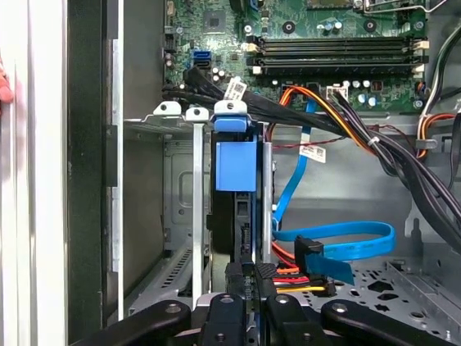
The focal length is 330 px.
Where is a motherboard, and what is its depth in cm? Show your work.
Location: (276, 21)
Opposite edges: (164, 32), (425, 32)
Apparent size = 425 - 164 = 261 px
True size ≈ 24.5 cm
Depth = focal length × true size / apparent size = 330 × 24.5 / 261 = 31.0 cm
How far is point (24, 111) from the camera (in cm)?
35.5
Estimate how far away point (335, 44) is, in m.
0.30
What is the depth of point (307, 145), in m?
0.26
